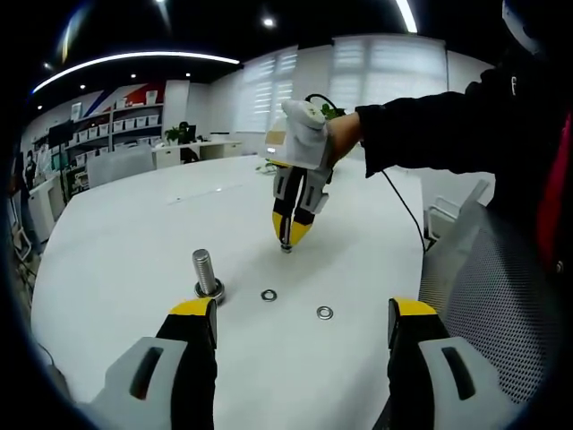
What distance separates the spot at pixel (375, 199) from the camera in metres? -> 0.64
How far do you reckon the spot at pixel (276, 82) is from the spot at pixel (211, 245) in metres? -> 3.60
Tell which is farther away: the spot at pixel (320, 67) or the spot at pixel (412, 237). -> spot at pixel (320, 67)
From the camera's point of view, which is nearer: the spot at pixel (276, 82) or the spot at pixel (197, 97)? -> spot at pixel (276, 82)
